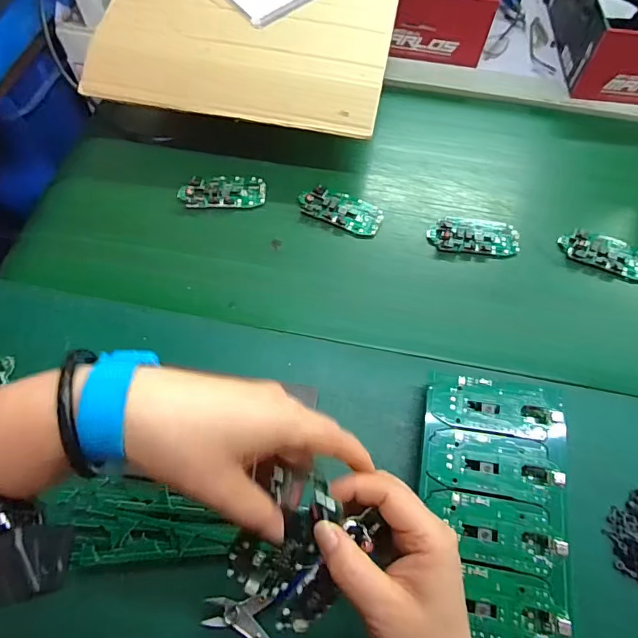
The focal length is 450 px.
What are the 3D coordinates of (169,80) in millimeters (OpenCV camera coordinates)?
(-174, -277, 526)

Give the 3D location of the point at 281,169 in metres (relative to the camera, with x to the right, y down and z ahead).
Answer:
(-0.047, -0.185, 0.560)

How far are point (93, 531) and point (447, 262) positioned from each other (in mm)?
427

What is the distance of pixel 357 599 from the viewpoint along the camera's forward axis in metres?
0.23

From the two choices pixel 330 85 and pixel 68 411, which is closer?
pixel 68 411

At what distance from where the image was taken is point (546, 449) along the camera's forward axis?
35.9 centimetres

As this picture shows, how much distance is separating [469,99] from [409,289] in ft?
1.07

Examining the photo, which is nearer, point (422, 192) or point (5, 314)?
point (5, 314)

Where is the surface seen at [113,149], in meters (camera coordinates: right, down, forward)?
(-0.255, -0.210, 0.564)

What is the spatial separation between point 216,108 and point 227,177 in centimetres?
7.7

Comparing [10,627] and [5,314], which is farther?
[5,314]

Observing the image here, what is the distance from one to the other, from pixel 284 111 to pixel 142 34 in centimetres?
19.1

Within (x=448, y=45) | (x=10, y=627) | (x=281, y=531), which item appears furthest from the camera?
(x=448, y=45)

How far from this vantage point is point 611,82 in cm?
60.9

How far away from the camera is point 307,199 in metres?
0.52

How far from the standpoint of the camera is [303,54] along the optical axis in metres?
0.53

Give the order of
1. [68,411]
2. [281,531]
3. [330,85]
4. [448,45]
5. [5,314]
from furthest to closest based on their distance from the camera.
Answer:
[448,45] → [330,85] → [5,314] → [281,531] → [68,411]

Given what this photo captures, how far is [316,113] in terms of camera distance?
20.50 inches

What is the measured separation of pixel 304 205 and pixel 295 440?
34.9cm

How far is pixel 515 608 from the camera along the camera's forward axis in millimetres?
315

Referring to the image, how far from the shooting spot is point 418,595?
23.4cm

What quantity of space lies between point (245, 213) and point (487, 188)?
0.976 ft

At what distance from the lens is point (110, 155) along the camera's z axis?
0.56 m
